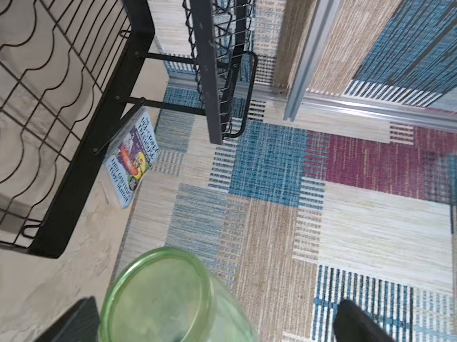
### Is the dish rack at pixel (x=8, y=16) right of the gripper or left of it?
left

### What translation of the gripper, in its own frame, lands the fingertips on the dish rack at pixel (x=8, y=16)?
0.232 m to the left, 0.087 m up, 0.270 m forward

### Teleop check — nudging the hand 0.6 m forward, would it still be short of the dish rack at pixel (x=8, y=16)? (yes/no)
no

